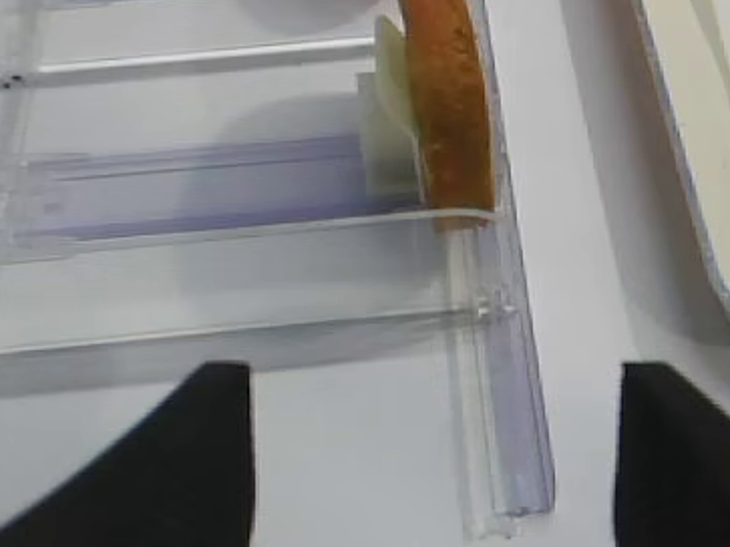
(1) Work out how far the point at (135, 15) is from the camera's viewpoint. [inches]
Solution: Estimated at 17 inches.
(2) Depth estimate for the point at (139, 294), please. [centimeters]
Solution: The camera is 36 centimeters from the point at (139, 294).
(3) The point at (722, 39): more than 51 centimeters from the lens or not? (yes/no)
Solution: No
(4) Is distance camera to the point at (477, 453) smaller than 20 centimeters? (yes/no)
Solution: No
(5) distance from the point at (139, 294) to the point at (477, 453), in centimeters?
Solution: My estimate is 13 centimeters.
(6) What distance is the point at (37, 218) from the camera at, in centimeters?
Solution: I'd say 38 centimeters.
